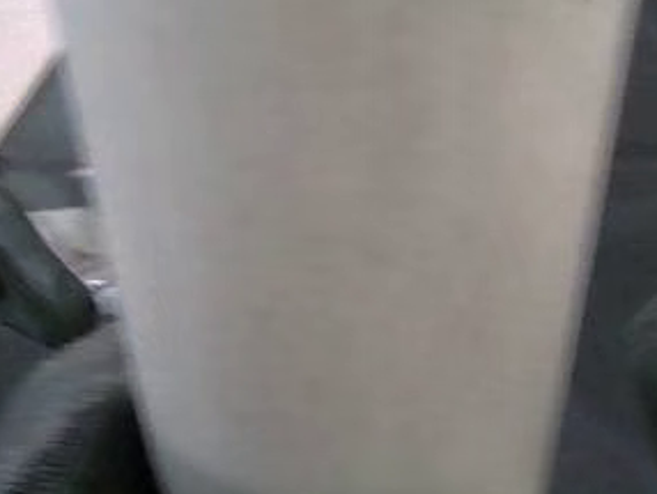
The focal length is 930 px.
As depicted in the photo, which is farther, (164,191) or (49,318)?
(49,318)

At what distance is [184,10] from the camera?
0.174 ft

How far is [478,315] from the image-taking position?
63 mm

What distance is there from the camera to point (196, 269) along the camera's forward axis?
61 mm

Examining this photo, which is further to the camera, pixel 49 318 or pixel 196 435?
pixel 49 318

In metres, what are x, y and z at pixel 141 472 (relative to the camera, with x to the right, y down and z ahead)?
(-0.016, 0.019, 0.078)

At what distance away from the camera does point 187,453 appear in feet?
0.236

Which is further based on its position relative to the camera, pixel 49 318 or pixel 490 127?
pixel 49 318

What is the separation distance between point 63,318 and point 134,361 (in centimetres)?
13.7

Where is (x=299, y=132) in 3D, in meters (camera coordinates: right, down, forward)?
(-0.002, -0.007, 0.054)

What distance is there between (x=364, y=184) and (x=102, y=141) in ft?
0.060

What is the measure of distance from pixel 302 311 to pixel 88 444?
0.080ft

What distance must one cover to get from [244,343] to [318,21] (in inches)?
0.88

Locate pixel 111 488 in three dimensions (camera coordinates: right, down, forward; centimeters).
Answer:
(-1.7, 1.9, 7.4)

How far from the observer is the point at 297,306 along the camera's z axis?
0.196ft

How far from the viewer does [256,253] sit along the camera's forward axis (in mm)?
59

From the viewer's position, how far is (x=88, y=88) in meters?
0.060

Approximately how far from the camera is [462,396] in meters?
0.066

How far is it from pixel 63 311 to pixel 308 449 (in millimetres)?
149

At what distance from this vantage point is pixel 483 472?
72mm
